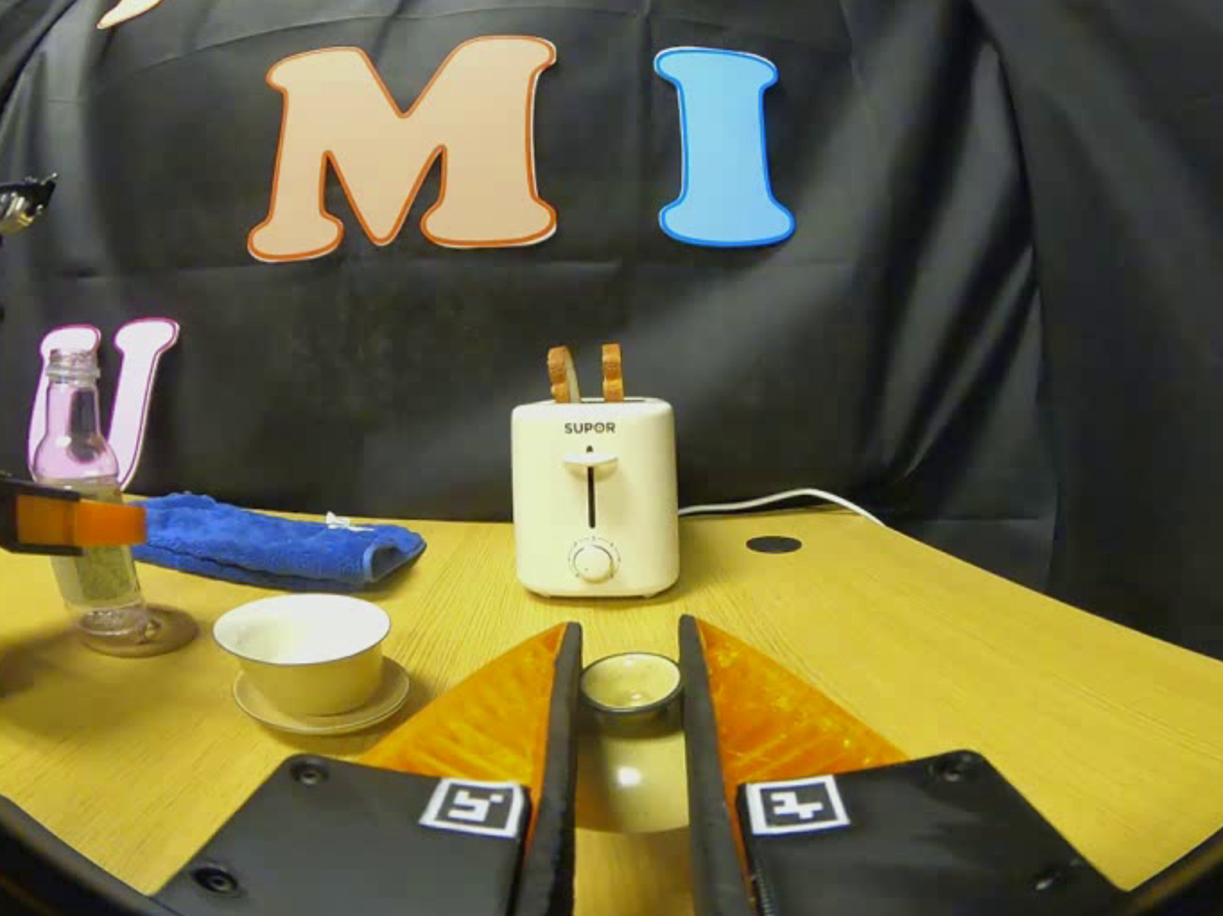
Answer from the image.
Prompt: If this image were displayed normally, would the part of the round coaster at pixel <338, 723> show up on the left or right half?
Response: left

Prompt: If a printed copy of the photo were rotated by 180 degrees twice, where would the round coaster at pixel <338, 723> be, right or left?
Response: left

